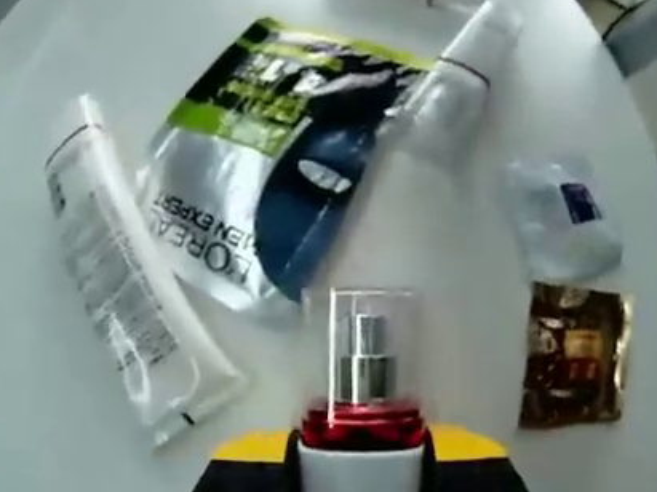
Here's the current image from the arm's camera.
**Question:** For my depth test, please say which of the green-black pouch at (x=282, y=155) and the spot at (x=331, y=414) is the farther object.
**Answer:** The green-black pouch at (x=282, y=155)

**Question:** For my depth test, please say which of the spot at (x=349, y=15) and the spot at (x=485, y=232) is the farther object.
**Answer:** The spot at (x=349, y=15)

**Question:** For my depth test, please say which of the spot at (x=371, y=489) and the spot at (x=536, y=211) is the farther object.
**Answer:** The spot at (x=536, y=211)

